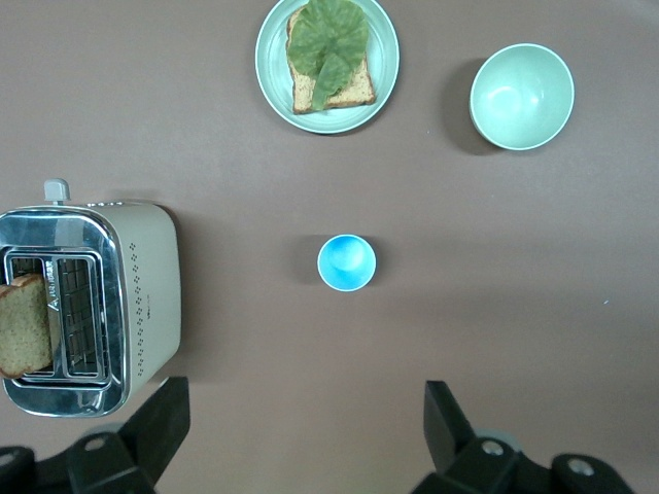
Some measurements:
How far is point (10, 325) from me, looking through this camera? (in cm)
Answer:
42.1 cm
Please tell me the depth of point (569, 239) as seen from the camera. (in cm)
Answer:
59.8 cm
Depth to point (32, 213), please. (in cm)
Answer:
43.2 cm
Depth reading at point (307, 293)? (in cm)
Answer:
62.2 cm
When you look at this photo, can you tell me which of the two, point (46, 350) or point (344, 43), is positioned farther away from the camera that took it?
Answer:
point (344, 43)
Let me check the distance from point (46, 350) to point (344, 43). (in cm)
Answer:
53.2 cm
